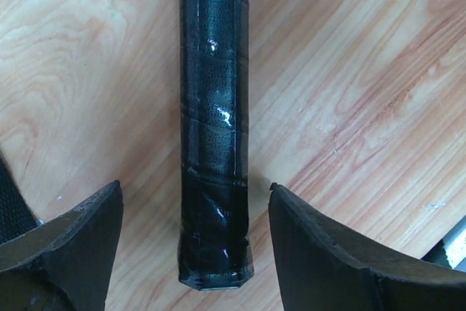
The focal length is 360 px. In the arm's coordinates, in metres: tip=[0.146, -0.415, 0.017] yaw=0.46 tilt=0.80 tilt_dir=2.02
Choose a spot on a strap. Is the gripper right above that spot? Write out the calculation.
Strap: pixel (1, 211)
Where the gripper would land: (196, 192)
Error right in the picture: about -0.080 m
Error up in the picture: about -0.009 m
Picture right, in the arm's axes = (cos(yaw), sin(yaw)) = (cos(0.46), sin(0.46)) = (0.896, 0.444)
Picture up, in the arm's axes = (-sin(yaw), cos(yaw)) = (-0.444, 0.896)
Move = error right * picture right + error up * picture up = -0.080 * (0.896, 0.444) + (-0.009) * (-0.444, 0.896) = (-0.068, -0.044) m
New position = tip + move = (0.146, -0.415) + (-0.068, -0.044) = (0.078, -0.459) m
Distance to move = sqrt((-0.068)^2 + (-0.044)^2) = 0.081 m
Lined up (within 0.02 m)? 0.081 >= 0.02, so no
